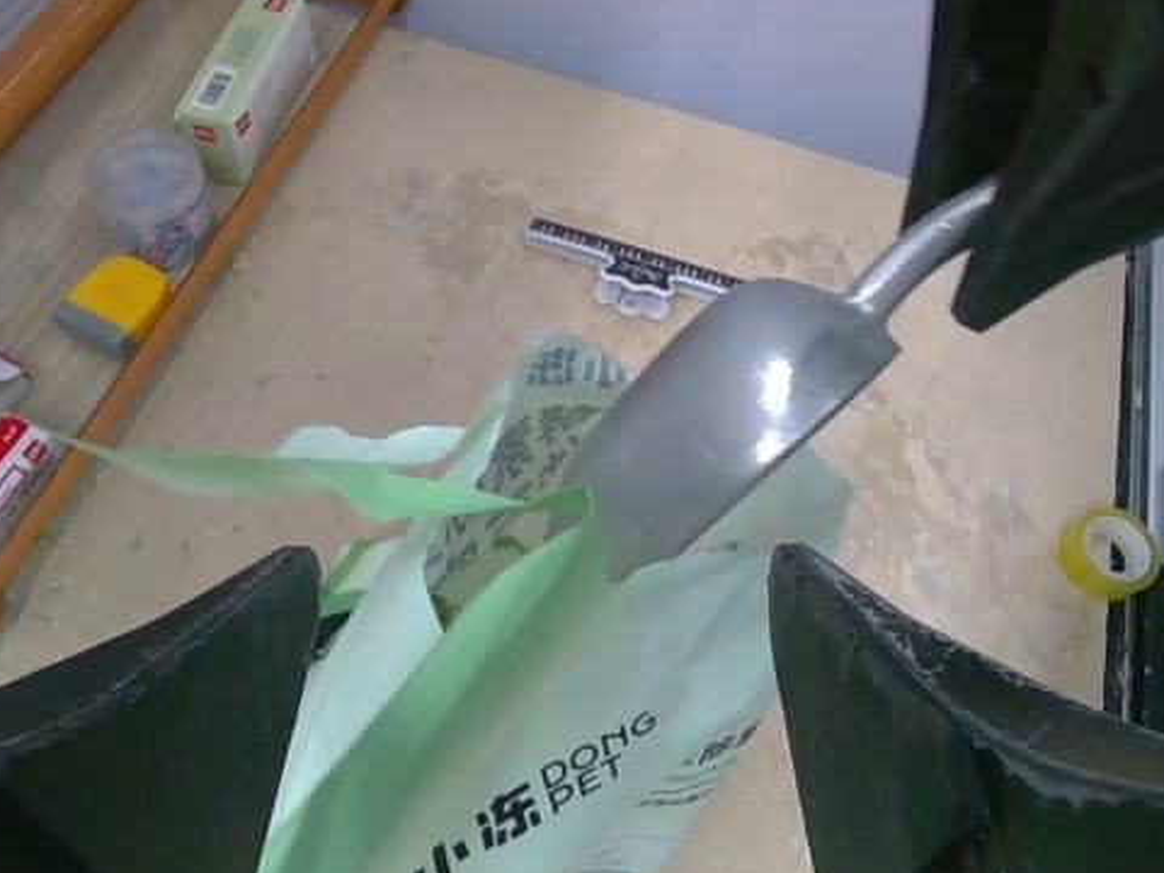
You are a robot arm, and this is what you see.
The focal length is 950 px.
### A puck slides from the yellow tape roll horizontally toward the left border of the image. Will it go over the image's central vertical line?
yes

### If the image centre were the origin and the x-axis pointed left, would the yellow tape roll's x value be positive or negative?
negative

